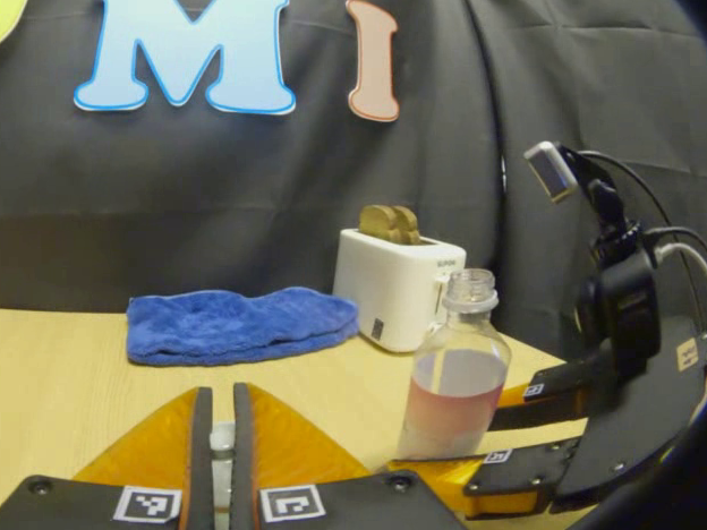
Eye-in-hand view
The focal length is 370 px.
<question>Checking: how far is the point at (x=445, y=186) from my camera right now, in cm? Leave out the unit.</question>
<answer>91.2</answer>
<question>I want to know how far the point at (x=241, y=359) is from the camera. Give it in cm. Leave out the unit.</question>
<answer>46.8</answer>
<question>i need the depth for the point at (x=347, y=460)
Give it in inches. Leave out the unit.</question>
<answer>3.7</answer>
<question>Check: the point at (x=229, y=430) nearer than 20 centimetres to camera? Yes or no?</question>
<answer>yes</answer>
